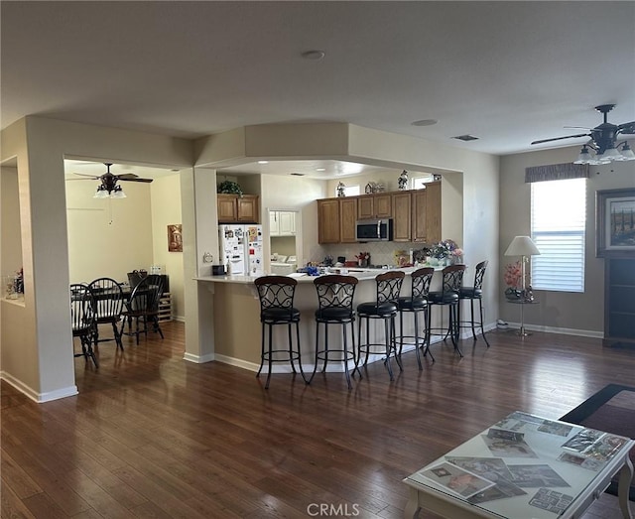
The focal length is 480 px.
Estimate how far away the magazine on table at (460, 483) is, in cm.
199.1
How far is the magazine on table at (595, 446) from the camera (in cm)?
233.2
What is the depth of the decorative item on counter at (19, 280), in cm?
519.7
